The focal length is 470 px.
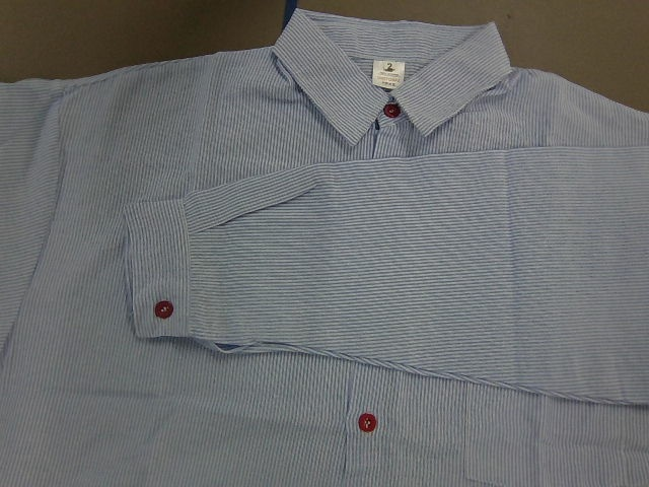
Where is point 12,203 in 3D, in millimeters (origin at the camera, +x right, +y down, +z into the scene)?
(-243, -30, 363)

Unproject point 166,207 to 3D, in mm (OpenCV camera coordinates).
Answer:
(-123, -27, 363)

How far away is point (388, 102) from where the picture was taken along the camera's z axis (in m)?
0.38

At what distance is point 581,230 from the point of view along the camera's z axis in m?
0.36

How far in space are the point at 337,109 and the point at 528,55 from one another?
0.17 metres

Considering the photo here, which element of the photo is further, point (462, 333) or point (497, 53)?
point (497, 53)

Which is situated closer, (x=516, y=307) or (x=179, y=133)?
(x=516, y=307)

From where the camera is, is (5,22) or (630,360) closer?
(630,360)

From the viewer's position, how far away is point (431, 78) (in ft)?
1.25

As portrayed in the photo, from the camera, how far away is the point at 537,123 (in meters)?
0.38

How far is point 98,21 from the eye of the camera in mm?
394

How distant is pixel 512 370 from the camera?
0.34m

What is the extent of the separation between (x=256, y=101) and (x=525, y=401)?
0.31 m

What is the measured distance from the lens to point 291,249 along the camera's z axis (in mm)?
358

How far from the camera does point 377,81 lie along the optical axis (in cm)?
38.4

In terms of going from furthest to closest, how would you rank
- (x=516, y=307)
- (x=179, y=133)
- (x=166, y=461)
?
1. (x=179, y=133)
2. (x=516, y=307)
3. (x=166, y=461)

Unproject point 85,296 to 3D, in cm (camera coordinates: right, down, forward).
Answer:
(-18.0, 4.1, 35.1)

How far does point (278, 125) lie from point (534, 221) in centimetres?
21.5

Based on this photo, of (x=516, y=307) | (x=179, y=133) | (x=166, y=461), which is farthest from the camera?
(x=179, y=133)

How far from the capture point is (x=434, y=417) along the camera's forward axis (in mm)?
336

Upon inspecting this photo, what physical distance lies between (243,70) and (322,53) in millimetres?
66

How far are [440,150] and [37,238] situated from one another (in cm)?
32.0

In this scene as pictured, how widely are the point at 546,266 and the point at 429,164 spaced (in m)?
0.12
